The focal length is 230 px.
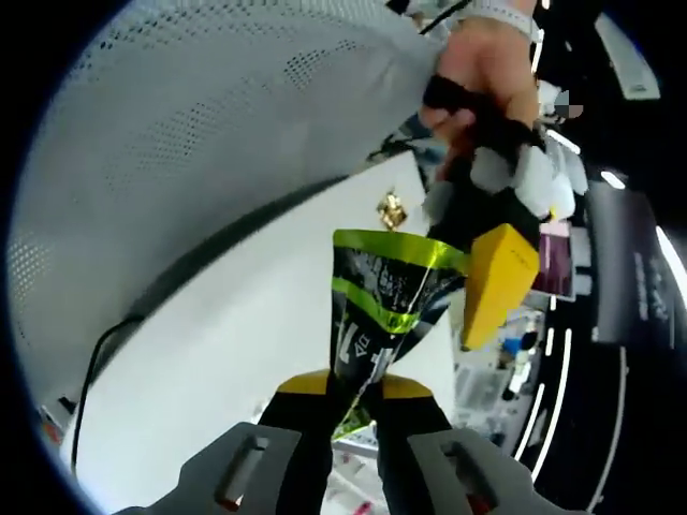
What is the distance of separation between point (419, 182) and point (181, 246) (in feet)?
1.366

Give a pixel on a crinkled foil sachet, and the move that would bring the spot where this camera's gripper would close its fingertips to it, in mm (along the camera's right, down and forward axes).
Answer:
(381, 300), offset (-4, -45, -55)

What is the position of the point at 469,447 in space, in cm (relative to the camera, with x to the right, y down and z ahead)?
(3.3, 5.3, 4.5)

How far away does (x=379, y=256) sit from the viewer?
0.072 meters

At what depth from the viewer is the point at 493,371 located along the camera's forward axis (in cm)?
157.5

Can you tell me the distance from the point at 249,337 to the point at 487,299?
0.716 feet

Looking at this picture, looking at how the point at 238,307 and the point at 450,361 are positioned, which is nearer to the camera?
the point at 238,307

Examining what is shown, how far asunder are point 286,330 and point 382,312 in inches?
7.87

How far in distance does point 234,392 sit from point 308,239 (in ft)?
0.637

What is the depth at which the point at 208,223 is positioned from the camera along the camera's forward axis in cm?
16.9

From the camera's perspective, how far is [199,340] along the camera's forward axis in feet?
0.554

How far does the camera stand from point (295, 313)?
0.819 feet

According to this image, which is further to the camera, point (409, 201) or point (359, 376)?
point (409, 201)

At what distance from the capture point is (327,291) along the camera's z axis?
0.927ft

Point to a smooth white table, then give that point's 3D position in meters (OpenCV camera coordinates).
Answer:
(215,354), at (-0.140, 0.086, 0.181)

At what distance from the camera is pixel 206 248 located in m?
0.182

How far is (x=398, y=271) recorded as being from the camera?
6.8cm

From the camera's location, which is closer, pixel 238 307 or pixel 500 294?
pixel 500 294

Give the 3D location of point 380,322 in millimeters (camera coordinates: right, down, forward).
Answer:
(7, 18, 72)
